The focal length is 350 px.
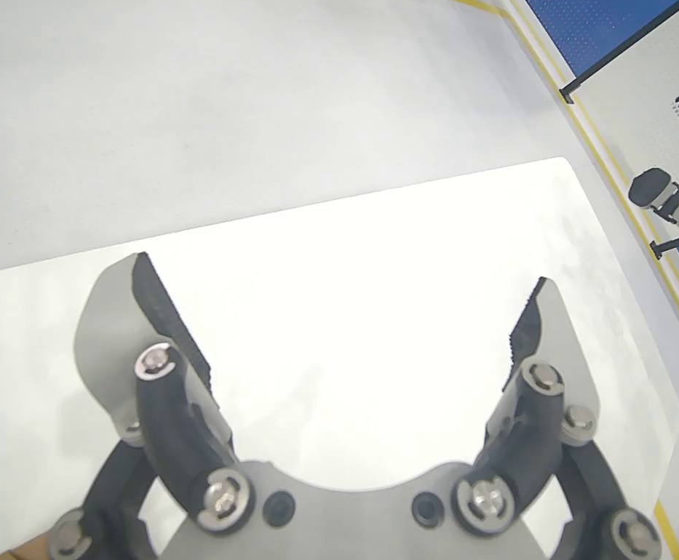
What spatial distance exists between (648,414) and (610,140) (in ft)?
9.127

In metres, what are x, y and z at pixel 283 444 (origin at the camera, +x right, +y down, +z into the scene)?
(-0.041, 0.120, 0.259)

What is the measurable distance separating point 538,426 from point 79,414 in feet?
0.788

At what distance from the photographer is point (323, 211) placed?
34.2cm

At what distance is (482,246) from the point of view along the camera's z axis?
456 mm

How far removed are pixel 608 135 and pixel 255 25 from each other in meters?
2.707

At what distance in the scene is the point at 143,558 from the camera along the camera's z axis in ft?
0.235

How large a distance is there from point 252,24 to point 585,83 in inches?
104.13

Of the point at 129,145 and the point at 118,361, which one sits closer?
the point at 118,361

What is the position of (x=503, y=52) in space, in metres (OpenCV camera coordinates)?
(1.167, -1.622, 2.292)

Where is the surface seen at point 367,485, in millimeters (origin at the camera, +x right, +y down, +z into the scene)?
(22, 164, 280)

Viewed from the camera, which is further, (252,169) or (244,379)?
(252,169)

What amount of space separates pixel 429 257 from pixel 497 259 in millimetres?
132

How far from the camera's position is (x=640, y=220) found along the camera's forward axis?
2.473 meters

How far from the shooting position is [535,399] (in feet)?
0.254

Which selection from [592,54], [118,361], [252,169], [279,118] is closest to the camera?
[118,361]

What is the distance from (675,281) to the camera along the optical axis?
7.933 feet

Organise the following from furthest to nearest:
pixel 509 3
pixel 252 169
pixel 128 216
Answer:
pixel 509 3 → pixel 252 169 → pixel 128 216

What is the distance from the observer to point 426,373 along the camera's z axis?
347 millimetres

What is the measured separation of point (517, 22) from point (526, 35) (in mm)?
140

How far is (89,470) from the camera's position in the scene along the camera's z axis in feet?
0.654

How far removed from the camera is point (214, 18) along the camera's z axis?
3.759 ft
